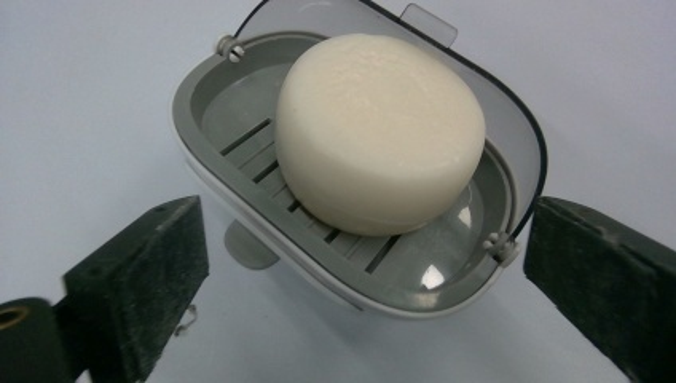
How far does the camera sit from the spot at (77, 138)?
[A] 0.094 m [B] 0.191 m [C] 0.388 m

[B] 0.191 m

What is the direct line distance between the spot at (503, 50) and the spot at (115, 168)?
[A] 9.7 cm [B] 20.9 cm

[B] 20.9 cm

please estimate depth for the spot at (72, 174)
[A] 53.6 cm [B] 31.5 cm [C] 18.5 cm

[C] 18.5 cm

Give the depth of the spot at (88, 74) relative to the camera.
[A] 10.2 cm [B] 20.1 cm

[B] 20.1 cm

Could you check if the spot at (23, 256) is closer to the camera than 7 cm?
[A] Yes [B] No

[B] No

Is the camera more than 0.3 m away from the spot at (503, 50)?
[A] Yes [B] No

[B] No

